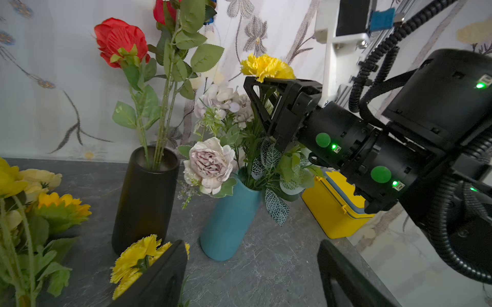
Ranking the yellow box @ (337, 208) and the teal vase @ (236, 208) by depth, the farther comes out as the yellow box.
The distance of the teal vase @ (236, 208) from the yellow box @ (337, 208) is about 44.8 cm.
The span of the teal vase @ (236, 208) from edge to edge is 8.2 cm.
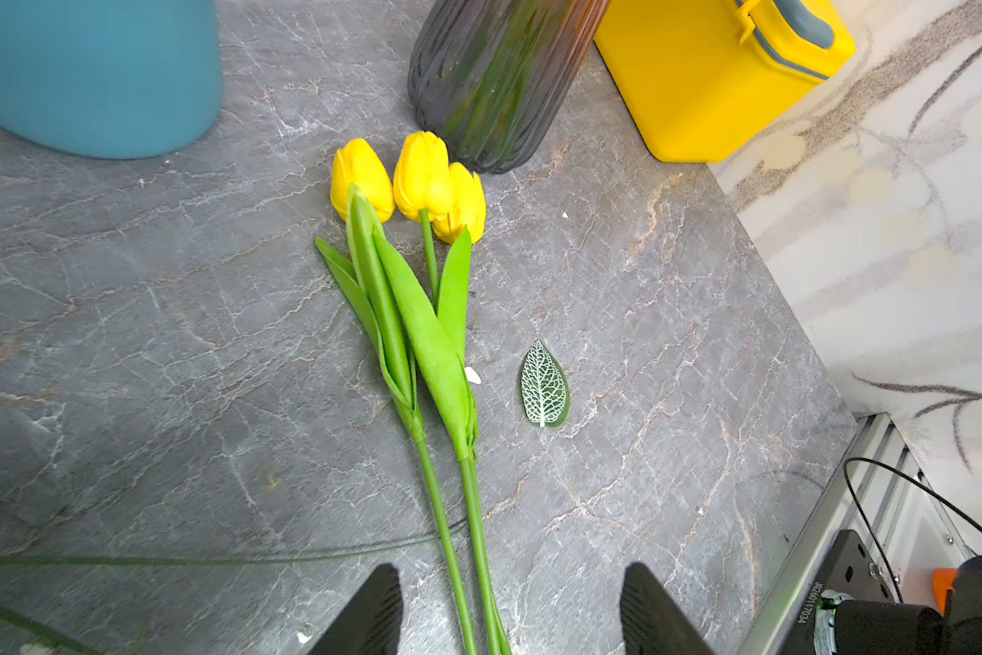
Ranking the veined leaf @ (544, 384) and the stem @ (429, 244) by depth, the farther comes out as the veined leaf.
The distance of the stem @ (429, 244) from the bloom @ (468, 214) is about 3.4 cm.
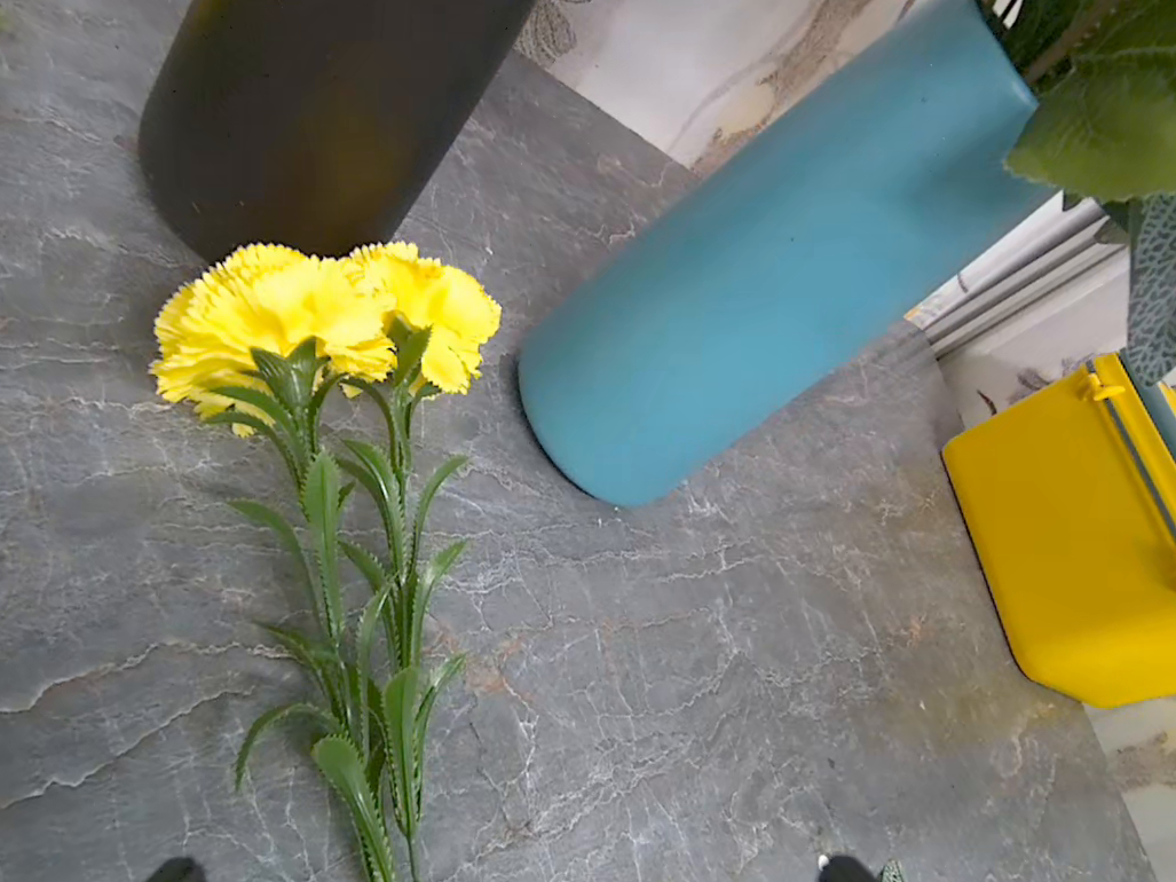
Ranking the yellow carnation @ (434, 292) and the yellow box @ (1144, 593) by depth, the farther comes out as the yellow box.
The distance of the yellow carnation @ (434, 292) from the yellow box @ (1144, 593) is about 55.2 cm.
